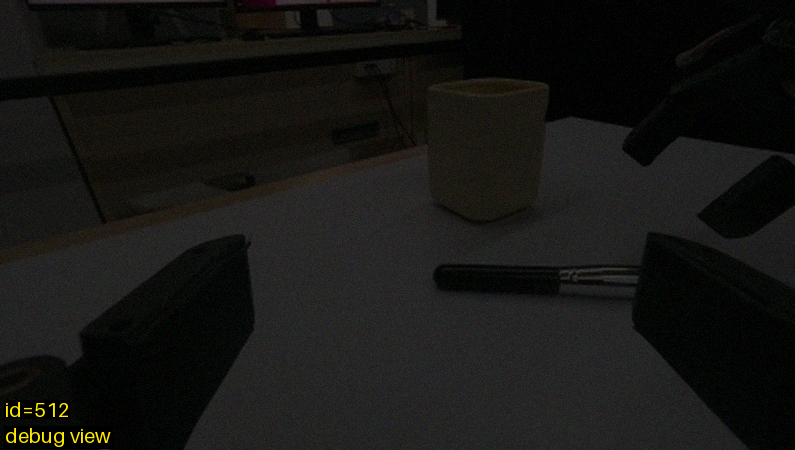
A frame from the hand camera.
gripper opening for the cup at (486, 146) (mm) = 97
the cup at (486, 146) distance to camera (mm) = 318
